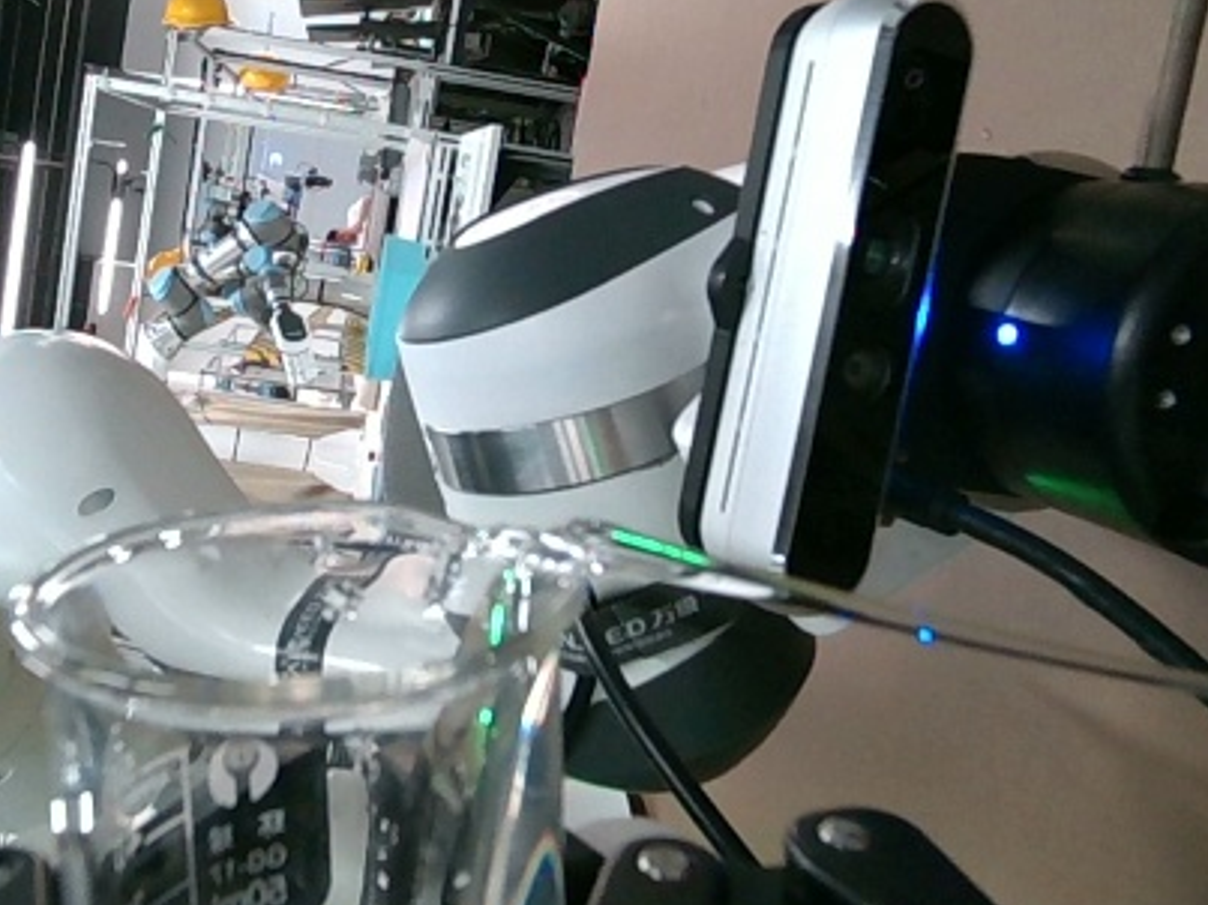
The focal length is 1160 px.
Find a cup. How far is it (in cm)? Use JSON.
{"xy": [304, 804], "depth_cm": 10.0}
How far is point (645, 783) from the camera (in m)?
0.31
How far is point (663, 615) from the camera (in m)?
0.29
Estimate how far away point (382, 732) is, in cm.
10.2
